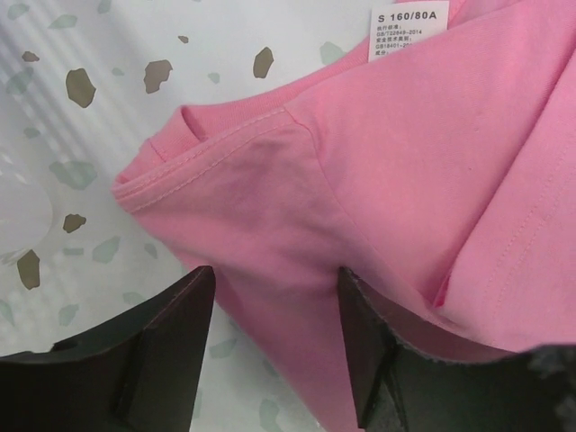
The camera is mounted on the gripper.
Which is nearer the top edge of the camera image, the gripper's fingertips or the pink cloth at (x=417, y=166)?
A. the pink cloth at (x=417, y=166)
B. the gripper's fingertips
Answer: A
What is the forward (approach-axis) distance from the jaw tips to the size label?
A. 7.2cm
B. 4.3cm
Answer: A
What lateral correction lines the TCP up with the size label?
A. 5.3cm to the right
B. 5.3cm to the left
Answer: A
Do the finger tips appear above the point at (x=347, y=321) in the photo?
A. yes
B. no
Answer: A
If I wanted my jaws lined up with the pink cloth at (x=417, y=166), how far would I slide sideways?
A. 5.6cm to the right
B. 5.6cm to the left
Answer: A
